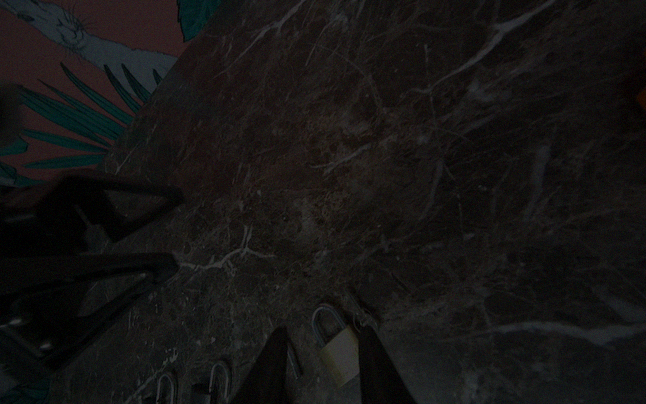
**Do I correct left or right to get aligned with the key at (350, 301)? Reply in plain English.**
right

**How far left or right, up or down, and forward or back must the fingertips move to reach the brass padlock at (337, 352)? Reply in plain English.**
0.6 inches right, 3.0 inches down and 1.7 inches forward.

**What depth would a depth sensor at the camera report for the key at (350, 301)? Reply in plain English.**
7.0 inches or so.

